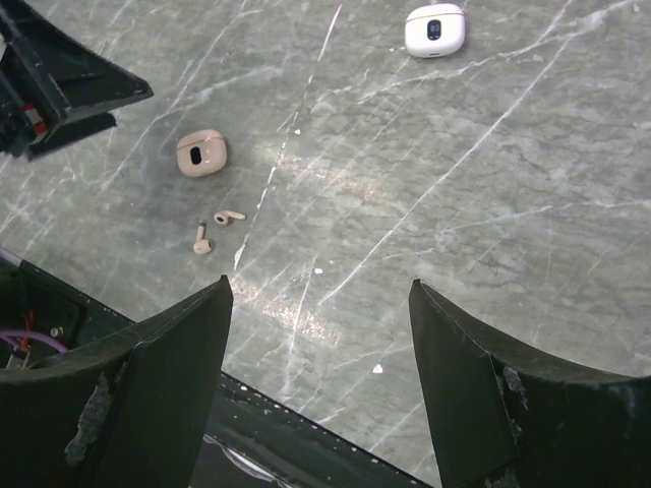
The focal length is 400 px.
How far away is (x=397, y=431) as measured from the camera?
358mm

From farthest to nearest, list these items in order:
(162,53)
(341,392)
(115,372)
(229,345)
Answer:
1. (162,53)
2. (229,345)
3. (341,392)
4. (115,372)

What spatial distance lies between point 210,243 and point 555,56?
14.63 inches

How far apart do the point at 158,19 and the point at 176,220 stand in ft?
0.791

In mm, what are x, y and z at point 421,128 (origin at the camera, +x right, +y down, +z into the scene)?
(83, -106, 375)

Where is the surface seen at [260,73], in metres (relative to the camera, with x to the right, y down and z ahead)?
(-0.077, -0.179, 0.424)

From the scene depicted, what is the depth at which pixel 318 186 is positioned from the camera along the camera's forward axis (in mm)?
396

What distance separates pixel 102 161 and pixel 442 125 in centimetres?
38.8

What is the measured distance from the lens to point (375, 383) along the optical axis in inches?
14.43

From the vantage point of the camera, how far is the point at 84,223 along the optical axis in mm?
468

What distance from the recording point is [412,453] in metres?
0.353

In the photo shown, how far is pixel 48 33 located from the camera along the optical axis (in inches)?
10.38

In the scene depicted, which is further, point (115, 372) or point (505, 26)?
point (505, 26)

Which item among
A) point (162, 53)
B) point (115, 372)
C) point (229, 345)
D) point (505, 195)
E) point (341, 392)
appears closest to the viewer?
point (115, 372)

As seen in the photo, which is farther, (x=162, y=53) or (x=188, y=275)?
(x=162, y=53)

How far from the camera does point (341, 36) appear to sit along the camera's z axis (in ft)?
1.324

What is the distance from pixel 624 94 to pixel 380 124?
206 millimetres

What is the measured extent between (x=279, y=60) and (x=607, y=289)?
37.6 cm

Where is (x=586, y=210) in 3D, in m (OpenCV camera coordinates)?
(0.213, -0.026, 0.333)

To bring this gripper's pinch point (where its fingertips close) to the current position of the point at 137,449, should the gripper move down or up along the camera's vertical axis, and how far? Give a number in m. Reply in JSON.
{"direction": "down", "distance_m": 0.024}

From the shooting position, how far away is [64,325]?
45.2cm

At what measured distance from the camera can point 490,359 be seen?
0.077m

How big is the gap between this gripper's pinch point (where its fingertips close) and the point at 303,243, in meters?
0.248

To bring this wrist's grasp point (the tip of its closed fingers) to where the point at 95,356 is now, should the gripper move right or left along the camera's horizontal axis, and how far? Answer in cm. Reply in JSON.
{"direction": "left", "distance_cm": 4.2}

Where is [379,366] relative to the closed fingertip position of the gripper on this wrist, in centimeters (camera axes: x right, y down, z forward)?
(4.8, 9.6, 21.8)

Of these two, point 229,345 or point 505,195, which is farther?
point 229,345

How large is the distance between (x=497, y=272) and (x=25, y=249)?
0.542m
